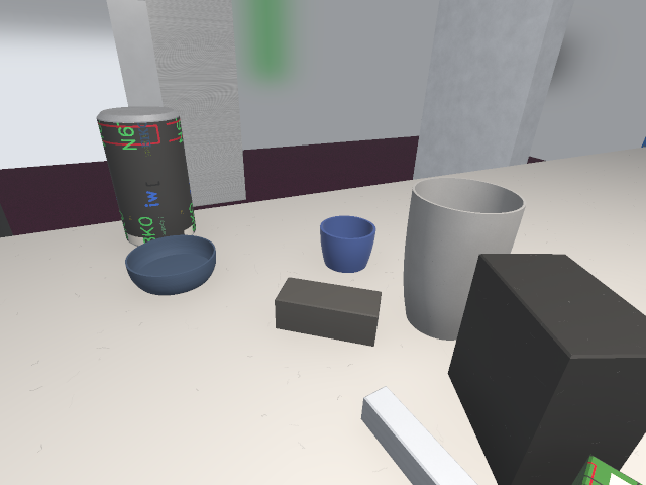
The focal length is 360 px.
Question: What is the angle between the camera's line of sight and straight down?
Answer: 62 deg

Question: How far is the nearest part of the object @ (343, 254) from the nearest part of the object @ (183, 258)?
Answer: 9.1 cm

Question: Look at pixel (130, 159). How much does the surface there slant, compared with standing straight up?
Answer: 0 deg

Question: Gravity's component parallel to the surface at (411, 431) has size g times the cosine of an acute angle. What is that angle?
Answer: 90 deg

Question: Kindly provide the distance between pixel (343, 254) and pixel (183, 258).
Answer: 14.5 cm

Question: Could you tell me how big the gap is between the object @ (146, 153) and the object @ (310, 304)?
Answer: 14.5 cm

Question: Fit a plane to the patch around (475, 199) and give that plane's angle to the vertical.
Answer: 0 deg

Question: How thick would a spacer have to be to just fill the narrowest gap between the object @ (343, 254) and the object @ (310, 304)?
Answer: 5.2 cm

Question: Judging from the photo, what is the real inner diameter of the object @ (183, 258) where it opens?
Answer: 6.6 cm

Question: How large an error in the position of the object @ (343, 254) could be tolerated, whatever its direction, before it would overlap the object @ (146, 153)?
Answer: 13.4 cm

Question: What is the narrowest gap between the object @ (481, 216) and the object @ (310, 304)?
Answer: 1.7 cm

